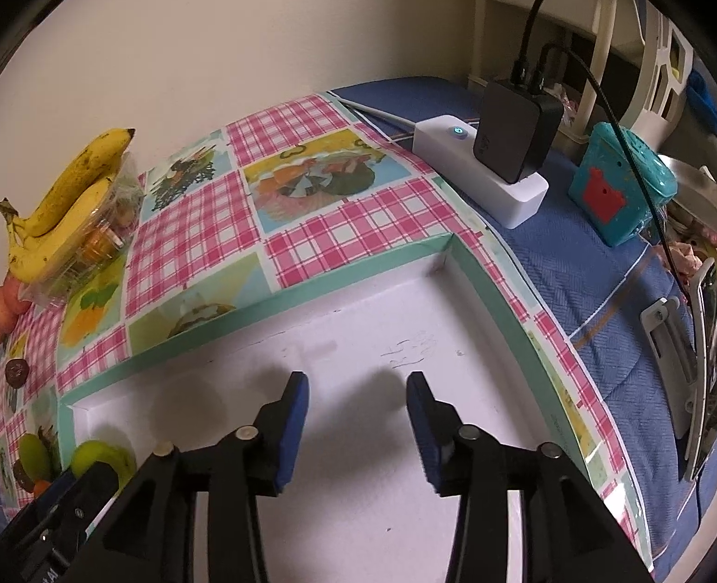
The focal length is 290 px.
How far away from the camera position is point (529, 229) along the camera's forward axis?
0.175m

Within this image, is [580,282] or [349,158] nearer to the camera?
[580,282]

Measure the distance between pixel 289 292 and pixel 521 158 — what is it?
157mm

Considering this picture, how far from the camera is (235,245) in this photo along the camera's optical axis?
0.572 ft

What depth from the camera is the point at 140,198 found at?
233mm

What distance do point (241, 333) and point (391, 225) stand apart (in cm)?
10.8

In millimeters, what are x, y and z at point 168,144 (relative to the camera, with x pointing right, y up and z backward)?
(-241, 193, -268)

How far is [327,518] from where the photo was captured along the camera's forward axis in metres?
0.100

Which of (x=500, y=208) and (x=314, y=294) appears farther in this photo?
(x=500, y=208)

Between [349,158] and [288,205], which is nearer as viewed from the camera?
[288,205]

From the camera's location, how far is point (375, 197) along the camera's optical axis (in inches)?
7.19

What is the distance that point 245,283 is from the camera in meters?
0.160

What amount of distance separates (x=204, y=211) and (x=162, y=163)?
171 mm

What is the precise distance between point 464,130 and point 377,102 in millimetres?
145

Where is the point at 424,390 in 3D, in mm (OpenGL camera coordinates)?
(25, -36, -99)

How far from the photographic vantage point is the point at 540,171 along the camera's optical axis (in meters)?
0.211

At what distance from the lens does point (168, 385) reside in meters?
0.135

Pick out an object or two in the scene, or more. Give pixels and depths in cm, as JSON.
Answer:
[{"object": "bare box floor", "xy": [356, 350], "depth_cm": 13.9}, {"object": "power strip", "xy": [482, 173], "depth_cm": 17.1}]
